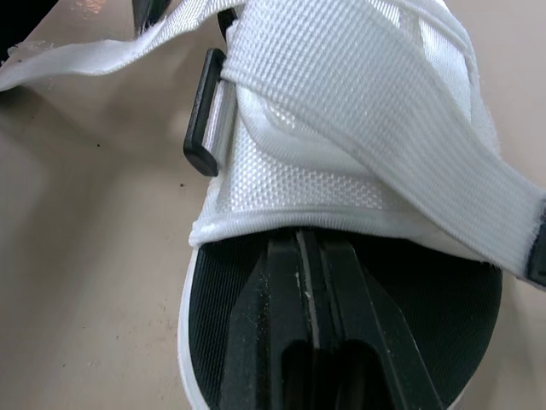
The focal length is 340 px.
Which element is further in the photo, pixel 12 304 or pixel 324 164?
pixel 12 304

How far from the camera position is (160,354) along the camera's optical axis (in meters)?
0.106

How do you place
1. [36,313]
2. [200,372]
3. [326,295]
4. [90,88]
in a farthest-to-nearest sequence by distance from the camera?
[90,88] → [36,313] → [200,372] → [326,295]

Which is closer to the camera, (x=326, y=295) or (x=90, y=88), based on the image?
(x=326, y=295)

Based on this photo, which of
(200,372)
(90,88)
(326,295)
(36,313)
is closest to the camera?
(326,295)

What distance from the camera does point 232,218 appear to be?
0.085 m

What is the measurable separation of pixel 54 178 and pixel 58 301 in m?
0.056

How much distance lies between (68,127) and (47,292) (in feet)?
0.272

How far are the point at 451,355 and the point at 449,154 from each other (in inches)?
2.16

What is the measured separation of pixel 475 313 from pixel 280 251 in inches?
2.47

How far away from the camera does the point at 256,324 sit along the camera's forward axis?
0.059m

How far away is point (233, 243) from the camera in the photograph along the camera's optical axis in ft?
0.317

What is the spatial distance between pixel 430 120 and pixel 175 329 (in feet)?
0.322

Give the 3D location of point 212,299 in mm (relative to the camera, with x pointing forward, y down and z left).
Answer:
(91, 26, 17)

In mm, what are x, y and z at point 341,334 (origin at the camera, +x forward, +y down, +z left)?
(57, 22, -11)

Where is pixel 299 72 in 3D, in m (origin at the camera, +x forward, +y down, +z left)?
(0.071, -0.028, -0.005)

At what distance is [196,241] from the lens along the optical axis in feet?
0.322

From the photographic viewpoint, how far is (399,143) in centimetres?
7.3

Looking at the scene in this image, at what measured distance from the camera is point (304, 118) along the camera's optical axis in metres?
0.072

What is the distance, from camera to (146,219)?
13.4cm

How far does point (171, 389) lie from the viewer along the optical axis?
10.1 centimetres

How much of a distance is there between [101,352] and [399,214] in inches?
3.89

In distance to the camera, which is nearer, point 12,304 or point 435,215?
point 435,215
